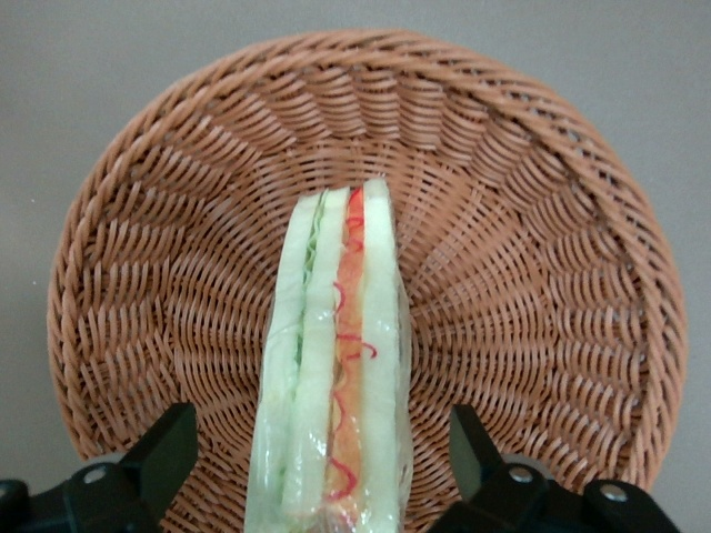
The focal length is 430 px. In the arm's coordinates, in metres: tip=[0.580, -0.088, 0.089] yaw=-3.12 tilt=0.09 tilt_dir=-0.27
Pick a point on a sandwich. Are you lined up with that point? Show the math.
Sandwich: pixel (336, 379)
Spot straight below the gripper: (326, 410)
Offset right in the image ≈ 0.005 m
Offset up in the image ≈ 0.019 m
Image right, in the arm's axes = (cos(yaw), sin(yaw)) = (cos(-3.12), sin(-3.12)) = (-1.000, -0.022)
Image up, in the arm's axes = (-sin(yaw), cos(yaw)) = (0.022, -1.000)
Move = offset right × image right + offset up × image up = 0.005 × (-1.000, -0.022) + 0.019 × (0.022, -1.000) = (-0.005, -0.019) m
New position = tip + move = (0.580, -0.088) + (-0.005, -0.019) = (0.575, -0.107) m
Distance to move = √((-0.005)² + (-0.019)²) = 0.01965 m
Lined up (within 0.02 m)? 0.01965 < 0.02, so yes
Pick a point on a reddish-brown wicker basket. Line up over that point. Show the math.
Reddish-brown wicker basket: pixel (533, 279)
Spot straight below the gripper: (326, 410)
Offset right in the image ≈ 0.098 m
Offset up in the image ≈ 0.039 m
Image right, in the arm's axes = (cos(yaw), sin(yaw)) = (cos(-3.12), sin(-3.12)) = (-1.000, -0.022)
Image up, in the arm's axes = (-sin(yaw), cos(yaw)) = (0.022, -1.000)
Move = offset right × image right + offset up × image up = 0.098 × (-1.000, -0.022) + 0.039 × (0.022, -1.000) = (-0.097, -0.041) m
New position = tip + move = (0.580, -0.088) + (-0.097, -0.041) = (0.483, -0.129) m
Distance to move = √((-0.097)² + (-0.041)²) = 0.105 m
Lined up before moving (within 0.02 m)? 0.105 ≥ 0.02, so no
